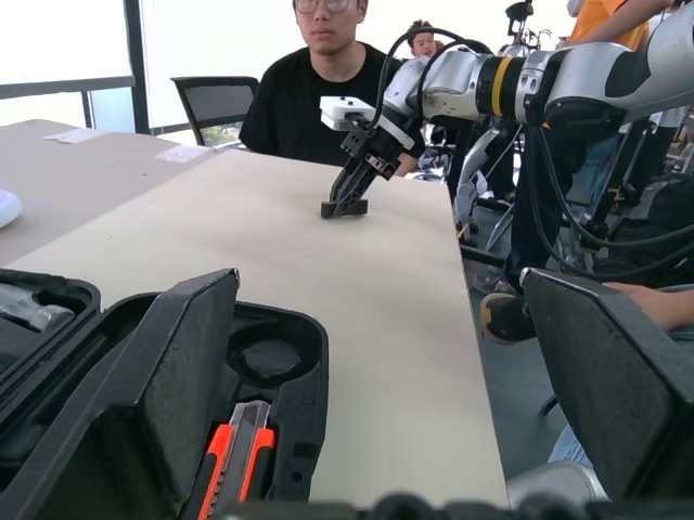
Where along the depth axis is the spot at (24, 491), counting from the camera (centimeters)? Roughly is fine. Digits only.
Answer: 5
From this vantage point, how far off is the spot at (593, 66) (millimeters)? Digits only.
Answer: 340
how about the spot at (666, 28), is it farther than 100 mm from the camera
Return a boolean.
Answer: True
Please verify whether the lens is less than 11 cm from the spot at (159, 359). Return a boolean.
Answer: True
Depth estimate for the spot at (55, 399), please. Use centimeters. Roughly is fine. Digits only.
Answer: 21
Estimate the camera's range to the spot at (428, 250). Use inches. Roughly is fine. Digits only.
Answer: 18
